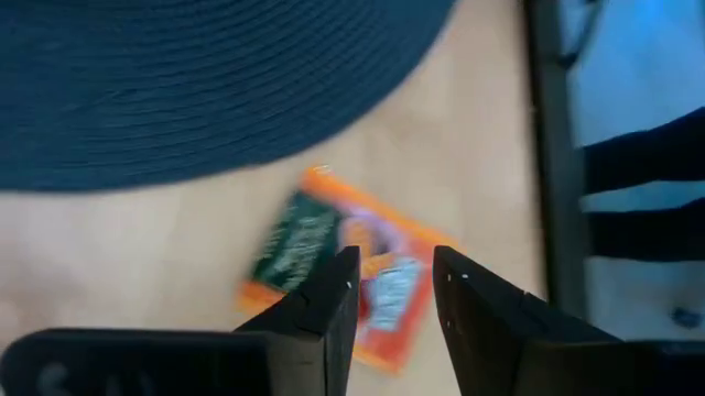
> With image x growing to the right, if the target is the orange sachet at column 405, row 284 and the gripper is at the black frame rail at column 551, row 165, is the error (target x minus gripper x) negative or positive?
negative
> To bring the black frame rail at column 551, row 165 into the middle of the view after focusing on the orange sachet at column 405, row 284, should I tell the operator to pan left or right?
right
